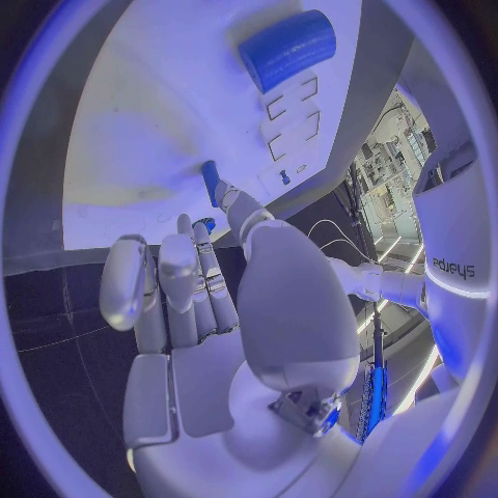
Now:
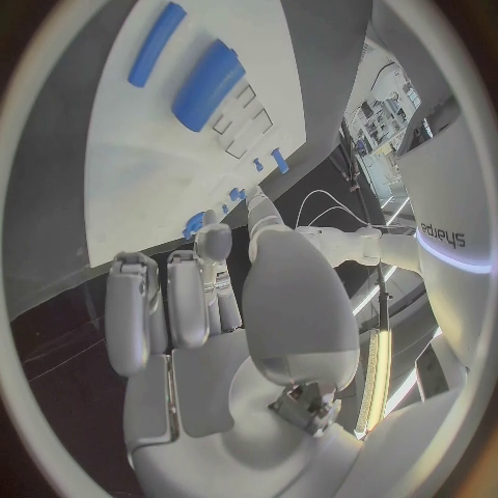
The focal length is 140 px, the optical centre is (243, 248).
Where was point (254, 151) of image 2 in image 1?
[286, 160]
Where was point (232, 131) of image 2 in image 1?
[282, 122]
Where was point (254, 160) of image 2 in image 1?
[281, 171]
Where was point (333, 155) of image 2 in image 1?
[338, 189]
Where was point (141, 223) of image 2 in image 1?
[139, 208]
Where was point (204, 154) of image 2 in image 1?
[240, 140]
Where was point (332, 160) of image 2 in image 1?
[336, 194]
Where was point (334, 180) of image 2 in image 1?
[338, 213]
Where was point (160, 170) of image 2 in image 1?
[185, 137]
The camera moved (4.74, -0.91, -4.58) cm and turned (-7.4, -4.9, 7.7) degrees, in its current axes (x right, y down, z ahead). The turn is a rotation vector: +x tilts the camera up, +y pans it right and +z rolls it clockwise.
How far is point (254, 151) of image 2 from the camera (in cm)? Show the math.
Match in image 1: (286, 160)
Lens distortion: too large to triangulate
Depth ~ 23.4 cm
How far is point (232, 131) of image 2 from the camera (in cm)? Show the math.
Match in image 1: (282, 122)
Lens distortion: too large to triangulate
Depth ~ 14.8 cm
